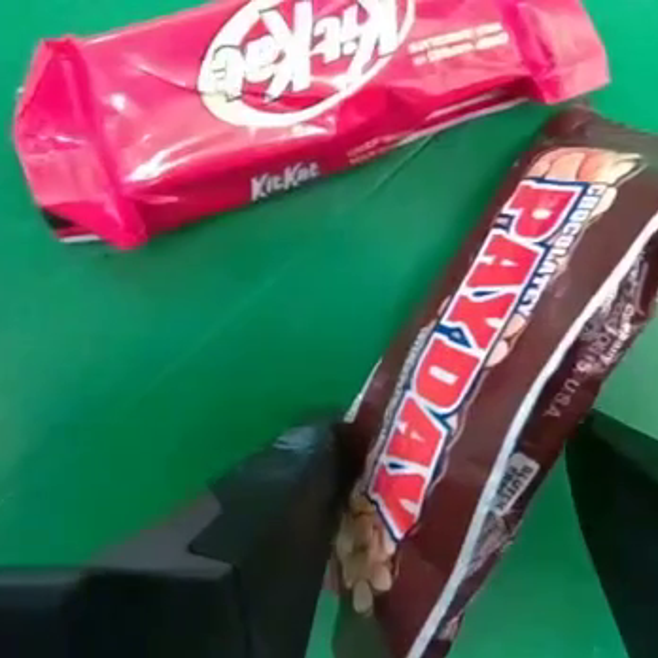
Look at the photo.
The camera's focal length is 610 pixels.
Along its own axes, the gripper should go toward the red bar at (309, 87) by 2.5 cm left and 5.9 cm up.
The alignment correction needed for the brown candy bar at (536, 324) in the gripper's frame is 0.6 cm right and 2.9 cm up.
